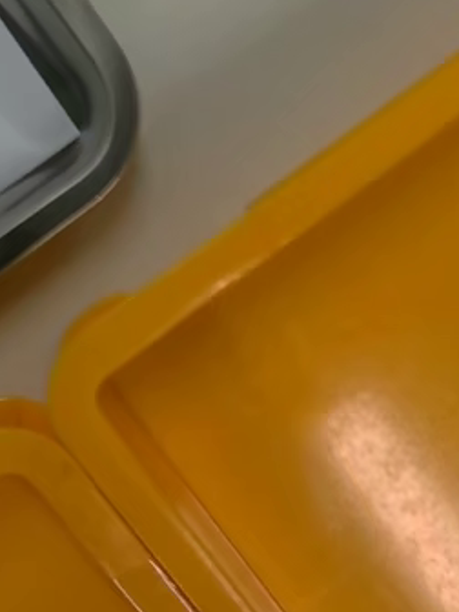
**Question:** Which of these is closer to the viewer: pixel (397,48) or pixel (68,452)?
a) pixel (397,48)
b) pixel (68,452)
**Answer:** b)

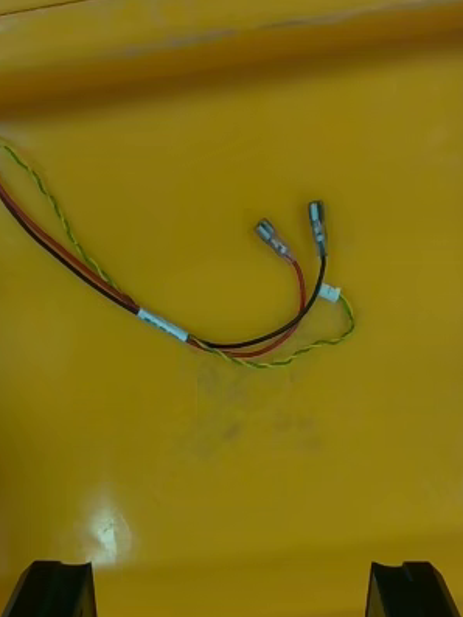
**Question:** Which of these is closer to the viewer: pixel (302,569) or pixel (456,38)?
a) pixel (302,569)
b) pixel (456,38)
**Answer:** b)

